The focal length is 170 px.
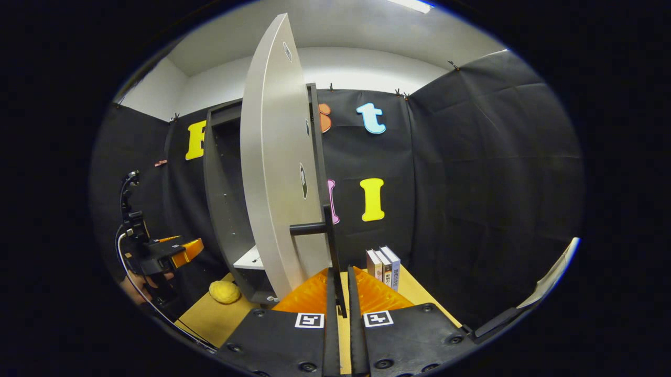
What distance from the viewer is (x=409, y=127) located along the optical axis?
1.010 m

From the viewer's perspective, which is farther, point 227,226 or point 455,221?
point 455,221

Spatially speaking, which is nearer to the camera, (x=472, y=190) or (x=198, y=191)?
(x=472, y=190)

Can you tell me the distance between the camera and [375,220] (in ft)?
3.396

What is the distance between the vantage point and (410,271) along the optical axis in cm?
109.3

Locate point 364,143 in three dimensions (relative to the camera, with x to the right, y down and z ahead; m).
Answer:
(0.167, -0.339, 0.976)

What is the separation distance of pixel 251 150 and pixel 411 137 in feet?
3.759

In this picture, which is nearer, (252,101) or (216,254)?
(252,101)

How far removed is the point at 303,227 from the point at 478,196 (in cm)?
79.7

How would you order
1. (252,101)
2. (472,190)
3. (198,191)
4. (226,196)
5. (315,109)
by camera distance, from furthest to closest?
(198,191)
(472,190)
(226,196)
(315,109)
(252,101)

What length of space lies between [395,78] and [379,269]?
1.531m

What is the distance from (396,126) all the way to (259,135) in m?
1.114

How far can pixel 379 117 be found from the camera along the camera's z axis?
98.0 cm

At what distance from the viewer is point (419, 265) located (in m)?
1.002

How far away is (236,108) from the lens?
1.384ft

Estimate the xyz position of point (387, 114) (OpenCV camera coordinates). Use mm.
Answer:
(345, -601, 988)

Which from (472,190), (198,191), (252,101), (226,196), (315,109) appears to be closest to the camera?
(252,101)

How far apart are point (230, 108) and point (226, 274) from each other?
3.430ft

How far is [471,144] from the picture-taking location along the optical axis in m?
0.556

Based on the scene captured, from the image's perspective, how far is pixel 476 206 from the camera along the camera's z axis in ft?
1.889

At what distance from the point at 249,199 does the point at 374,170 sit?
962mm

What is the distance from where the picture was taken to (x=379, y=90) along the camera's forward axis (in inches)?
39.80

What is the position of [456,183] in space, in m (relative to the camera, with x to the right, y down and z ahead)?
(0.612, -0.053, 0.703)
